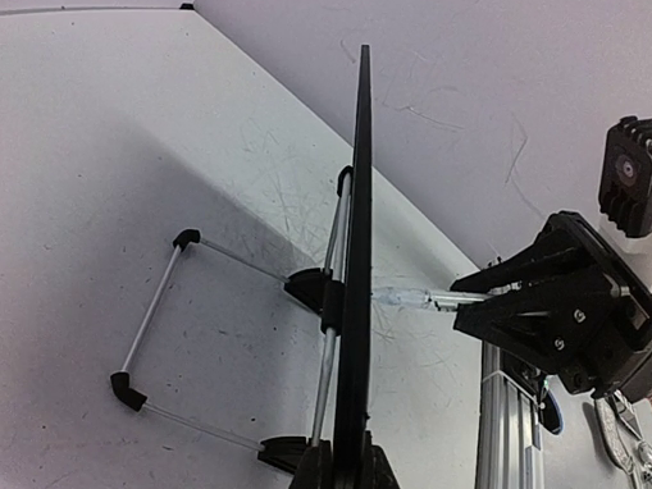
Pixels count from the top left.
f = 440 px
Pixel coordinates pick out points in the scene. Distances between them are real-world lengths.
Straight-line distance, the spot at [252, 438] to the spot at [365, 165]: 21 cm.
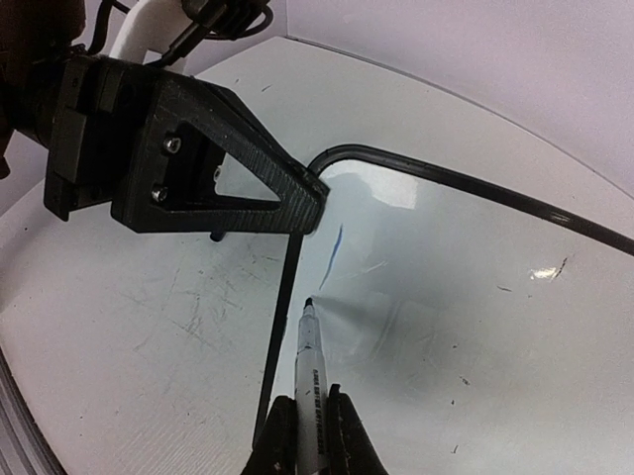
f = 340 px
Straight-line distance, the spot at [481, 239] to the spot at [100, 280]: 35 cm.
